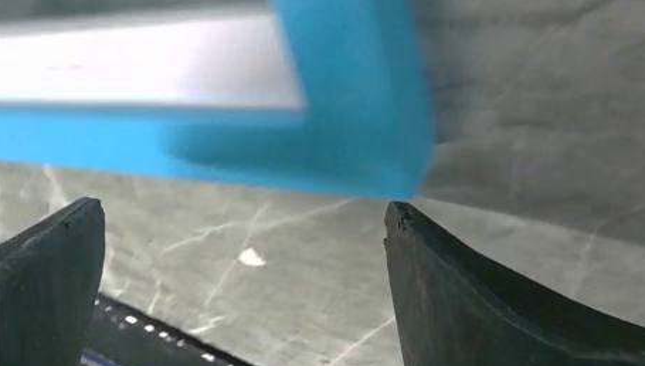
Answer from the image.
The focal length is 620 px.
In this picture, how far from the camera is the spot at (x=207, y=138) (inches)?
6.1

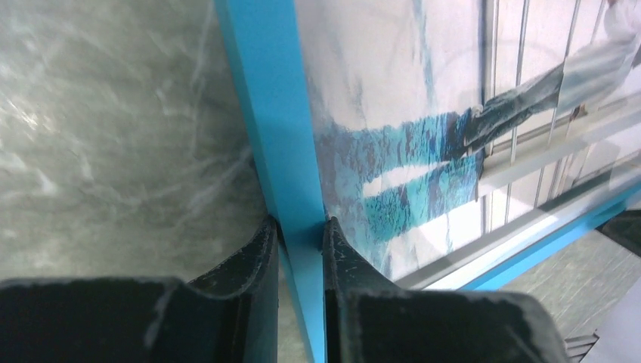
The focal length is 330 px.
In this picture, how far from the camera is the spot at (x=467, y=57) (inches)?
6.1

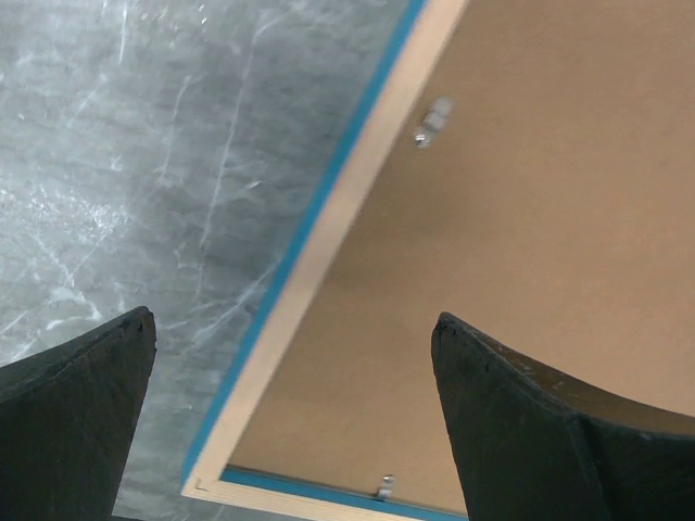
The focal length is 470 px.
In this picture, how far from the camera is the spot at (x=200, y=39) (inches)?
6.9

